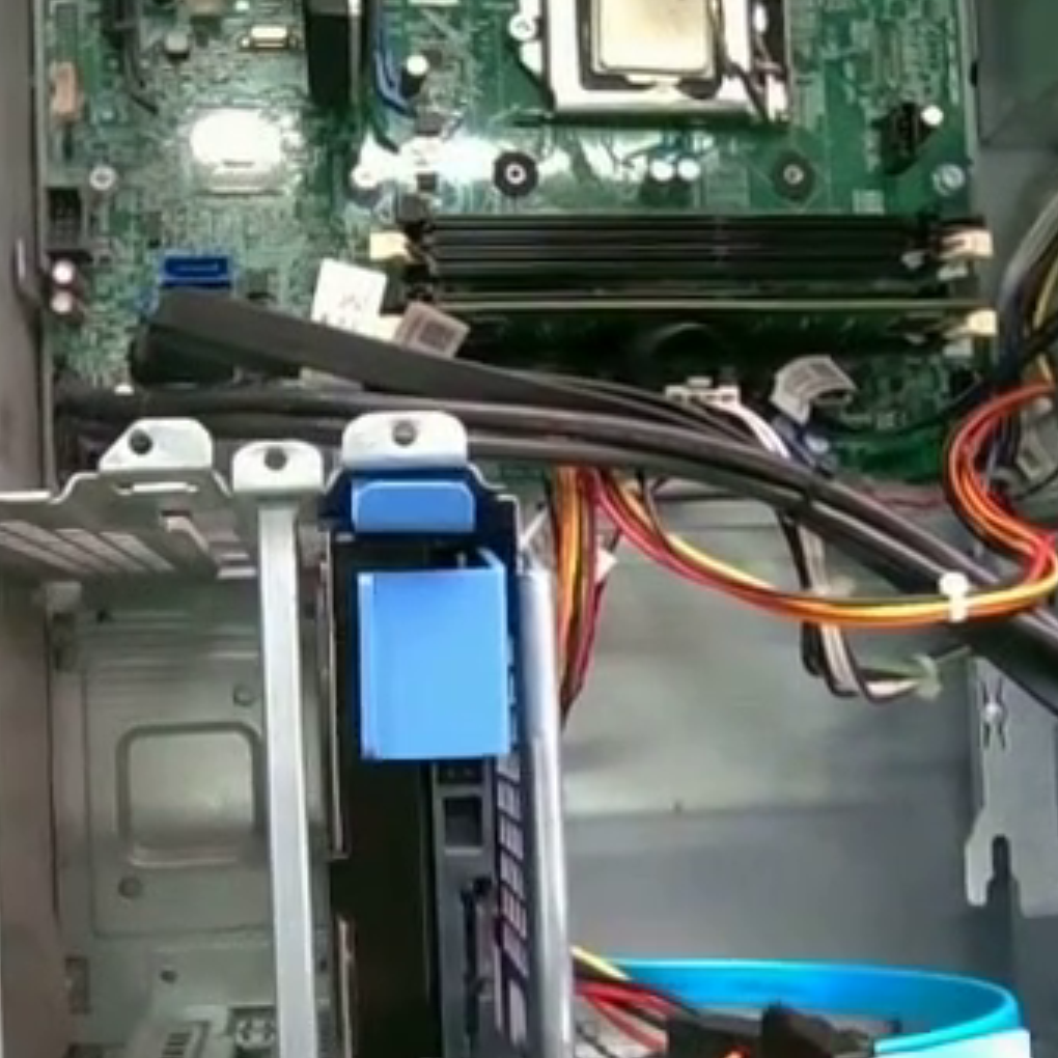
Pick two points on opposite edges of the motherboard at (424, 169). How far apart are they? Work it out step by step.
True size: about 24.4 cm
Edges: (42, 169), (969, 169)
Apparent size = 969 - 42 = 927 px
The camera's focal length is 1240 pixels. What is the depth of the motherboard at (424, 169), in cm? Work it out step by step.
Distance from the camera = focal length * true size / apparent size = 1240 * 24.4 / 927 = 32.6 cm
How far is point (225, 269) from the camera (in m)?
0.305
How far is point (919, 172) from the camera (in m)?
0.329
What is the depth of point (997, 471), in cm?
31.4
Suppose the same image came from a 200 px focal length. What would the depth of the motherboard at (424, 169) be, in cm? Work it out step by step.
Distance from the camera = focal length * true size / apparent size = 200 * 24.4 / 927 = 5.3 cm
